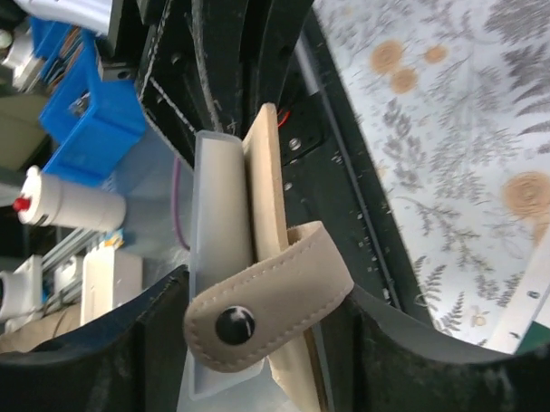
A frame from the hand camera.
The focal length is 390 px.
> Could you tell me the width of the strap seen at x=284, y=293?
2.0 cm
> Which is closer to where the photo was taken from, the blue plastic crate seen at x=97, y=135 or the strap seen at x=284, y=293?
the strap
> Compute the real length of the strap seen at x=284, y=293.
4.7 cm
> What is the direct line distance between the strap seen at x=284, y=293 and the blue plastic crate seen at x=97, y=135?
69.2 cm
